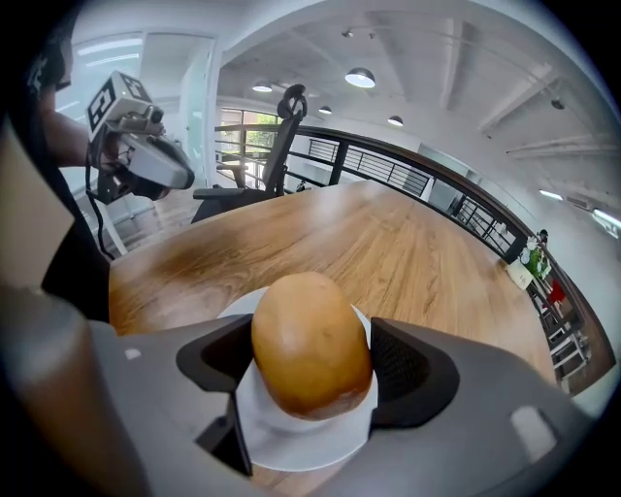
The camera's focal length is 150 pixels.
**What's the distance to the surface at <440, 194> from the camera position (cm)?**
Approximately 500.1 cm

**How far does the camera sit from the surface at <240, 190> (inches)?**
Approximately 24.7 in

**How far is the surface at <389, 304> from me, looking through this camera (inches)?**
Approximately 6.3 in

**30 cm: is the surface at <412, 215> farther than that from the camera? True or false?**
True

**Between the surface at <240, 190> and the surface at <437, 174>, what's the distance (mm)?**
Approximately 1030 mm

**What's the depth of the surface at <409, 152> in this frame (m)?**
Approximately 0.644 m

